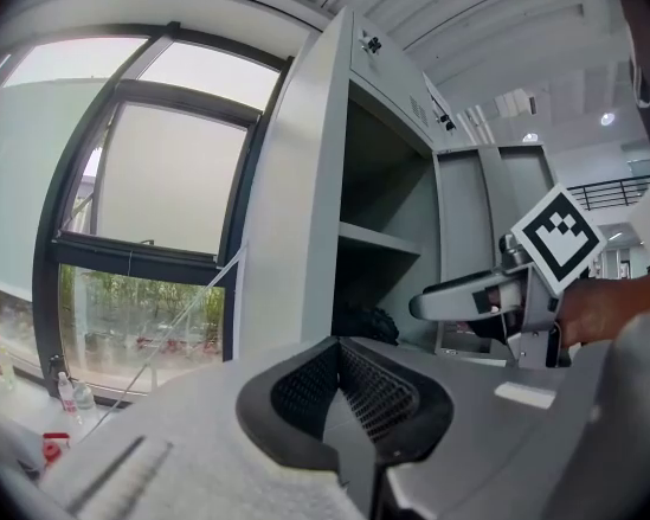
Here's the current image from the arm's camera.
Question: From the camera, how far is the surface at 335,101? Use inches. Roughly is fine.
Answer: 7 inches.

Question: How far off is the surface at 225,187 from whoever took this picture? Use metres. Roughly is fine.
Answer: 0.79 metres.

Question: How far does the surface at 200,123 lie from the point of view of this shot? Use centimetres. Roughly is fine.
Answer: 70 centimetres.

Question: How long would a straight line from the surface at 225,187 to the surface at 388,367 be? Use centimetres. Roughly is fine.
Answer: 98 centimetres.

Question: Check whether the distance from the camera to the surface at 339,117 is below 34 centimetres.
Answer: Yes.

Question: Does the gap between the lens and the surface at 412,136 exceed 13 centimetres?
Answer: Yes.

